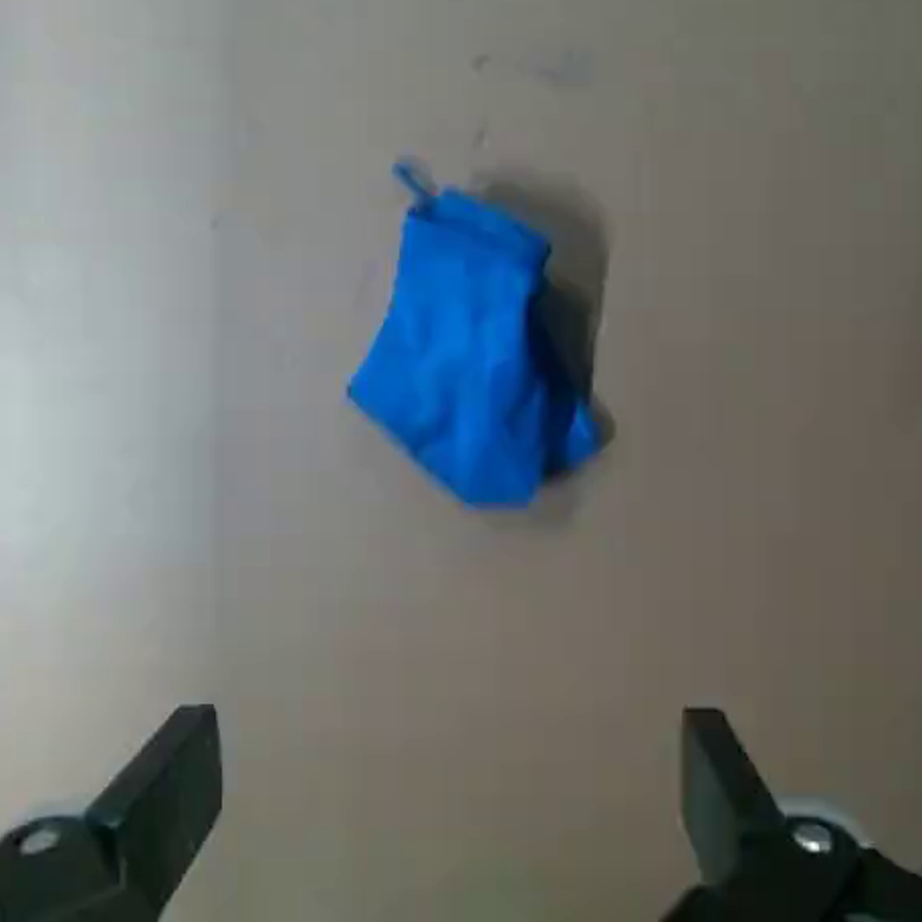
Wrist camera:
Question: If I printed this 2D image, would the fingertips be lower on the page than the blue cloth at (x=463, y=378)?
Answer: Yes.

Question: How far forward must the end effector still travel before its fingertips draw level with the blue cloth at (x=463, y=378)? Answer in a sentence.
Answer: The remaining forward travel before the fingers are even with the blue cloth is 25.5 centimetres.

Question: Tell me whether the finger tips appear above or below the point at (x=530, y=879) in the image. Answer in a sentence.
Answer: The finger tips appear above the point at (x=530, y=879) in the image.

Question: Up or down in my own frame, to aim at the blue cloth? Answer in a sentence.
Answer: In the camera picture, the jaws need to travel toward the blue cloth by going up.

